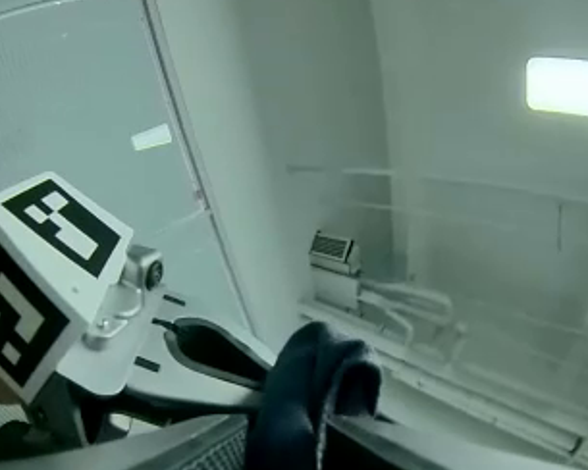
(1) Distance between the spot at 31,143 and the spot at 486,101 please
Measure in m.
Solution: Approximately 2.29 m.
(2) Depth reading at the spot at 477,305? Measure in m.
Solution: About 1.96 m from the camera.
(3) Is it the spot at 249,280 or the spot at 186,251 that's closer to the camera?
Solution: I'd say the spot at 186,251.
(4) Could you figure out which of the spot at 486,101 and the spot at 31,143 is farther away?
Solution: Farther: the spot at 486,101
